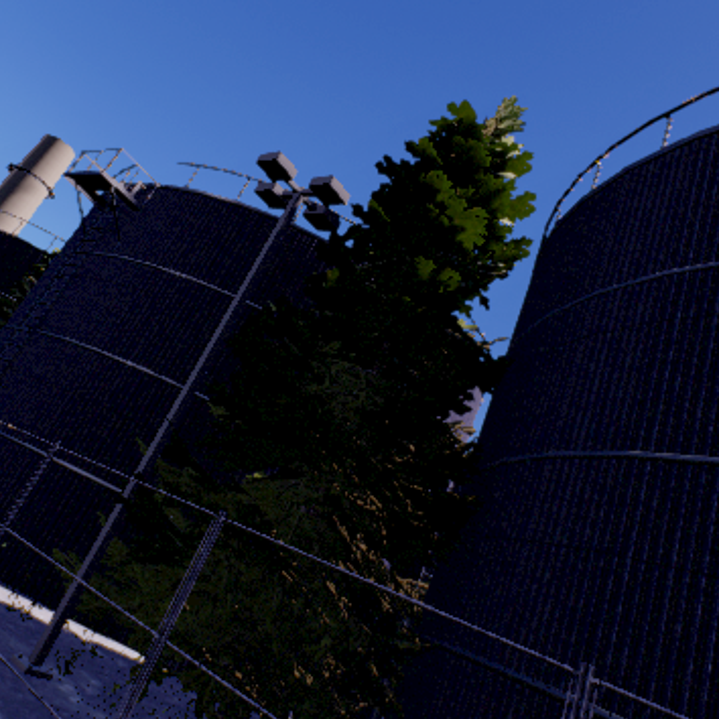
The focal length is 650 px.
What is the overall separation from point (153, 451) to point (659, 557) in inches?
324

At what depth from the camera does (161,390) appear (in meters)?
18.5

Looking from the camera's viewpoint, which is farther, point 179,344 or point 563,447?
point 179,344

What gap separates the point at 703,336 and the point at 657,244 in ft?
7.34

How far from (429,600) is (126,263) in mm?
13639

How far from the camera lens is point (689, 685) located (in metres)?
7.64

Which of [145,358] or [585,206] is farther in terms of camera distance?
[145,358]

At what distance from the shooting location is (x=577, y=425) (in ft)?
34.8

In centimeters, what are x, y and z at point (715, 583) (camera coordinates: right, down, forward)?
(395, 239, 789)

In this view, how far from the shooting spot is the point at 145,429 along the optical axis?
1815 cm

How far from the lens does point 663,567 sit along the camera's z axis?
331 inches

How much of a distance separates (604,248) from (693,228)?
1.92 m

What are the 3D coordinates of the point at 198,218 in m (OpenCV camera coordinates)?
(-5.31, -4.72, 20.62)

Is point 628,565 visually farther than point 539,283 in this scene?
No

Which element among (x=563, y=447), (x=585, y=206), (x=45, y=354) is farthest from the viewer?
(x=45, y=354)

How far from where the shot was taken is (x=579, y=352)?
11402 mm

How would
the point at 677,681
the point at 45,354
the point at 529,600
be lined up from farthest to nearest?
the point at 45,354 → the point at 529,600 → the point at 677,681

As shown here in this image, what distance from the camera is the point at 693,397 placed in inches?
360

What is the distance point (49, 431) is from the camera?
18.2m

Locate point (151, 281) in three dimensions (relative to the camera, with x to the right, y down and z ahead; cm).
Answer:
(-650, -254, 1985)

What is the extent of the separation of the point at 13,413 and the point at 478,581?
14252mm

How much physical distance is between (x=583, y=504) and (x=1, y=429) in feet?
52.7

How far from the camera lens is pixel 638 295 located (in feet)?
35.5
